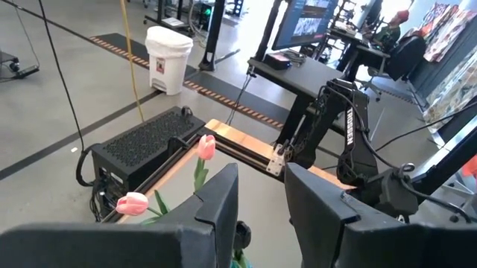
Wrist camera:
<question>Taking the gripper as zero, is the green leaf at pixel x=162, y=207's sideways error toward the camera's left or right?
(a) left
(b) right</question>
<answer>a</answer>
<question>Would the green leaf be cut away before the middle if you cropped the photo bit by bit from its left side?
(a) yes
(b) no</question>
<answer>a</answer>
